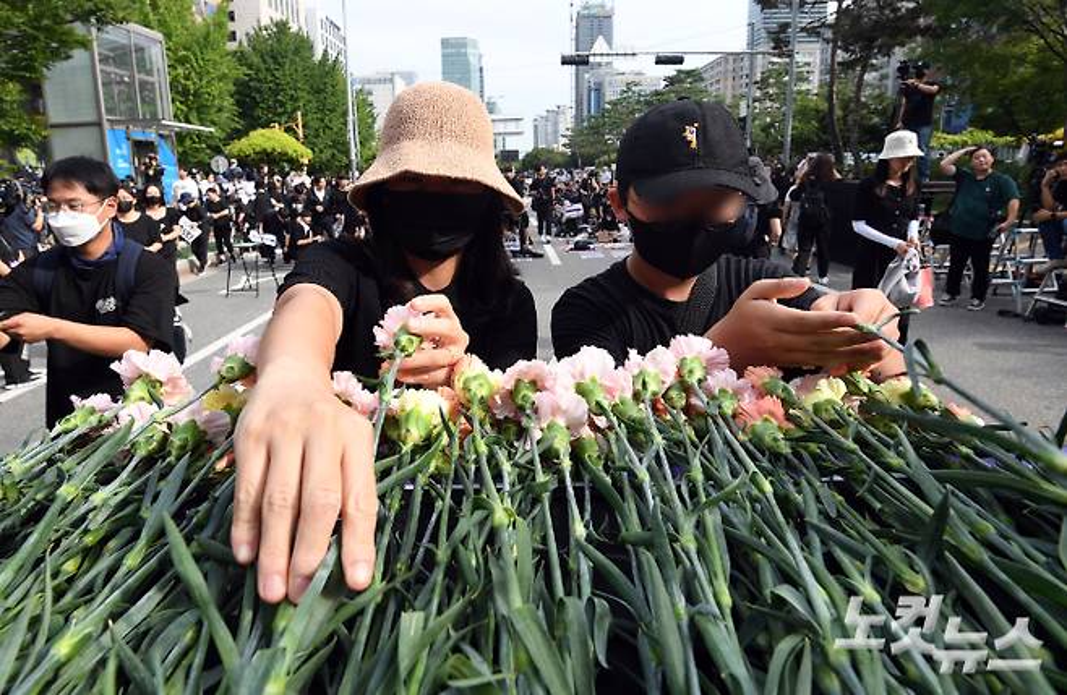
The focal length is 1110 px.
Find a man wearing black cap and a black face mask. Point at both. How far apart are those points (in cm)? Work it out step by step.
Man wearing black cap: at (698, 260), depth ≈ 181.1 cm
Black face mask: at (689, 242), depth ≈ 178.6 cm
Gap across the image ≈ 3.2 cm
Depth gap = 181.1 − 178.6 = 2.5 cm
Distance = √(gap across the image² + depth gap²) = √(3.2² + 2.5²) = 4.1 cm
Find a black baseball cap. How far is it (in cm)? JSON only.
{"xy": [688, 154], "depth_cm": 169.2}
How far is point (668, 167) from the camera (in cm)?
171.5
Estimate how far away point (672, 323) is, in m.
1.885
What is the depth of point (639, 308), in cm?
189.7
